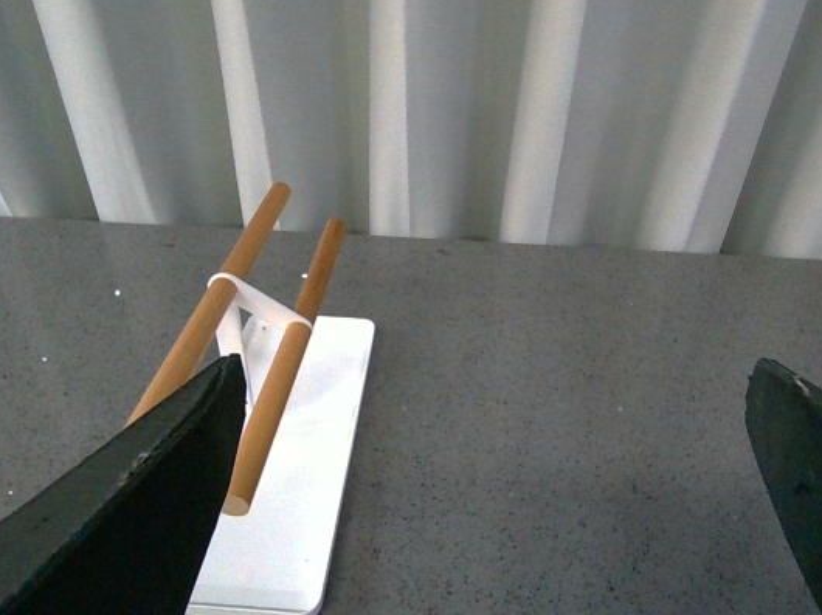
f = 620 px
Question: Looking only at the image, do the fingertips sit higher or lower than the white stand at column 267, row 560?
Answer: The fingertips are higher in the image.

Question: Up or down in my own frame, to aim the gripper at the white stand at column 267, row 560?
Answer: It's down in the gripper's frame.

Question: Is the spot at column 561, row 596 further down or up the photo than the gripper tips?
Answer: The spot at column 561, row 596 is further down in the photo.

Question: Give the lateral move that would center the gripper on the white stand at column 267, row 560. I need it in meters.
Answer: 0.107 m to the left, approximately.

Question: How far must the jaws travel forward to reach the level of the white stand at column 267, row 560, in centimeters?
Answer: It's 14.5 cm.

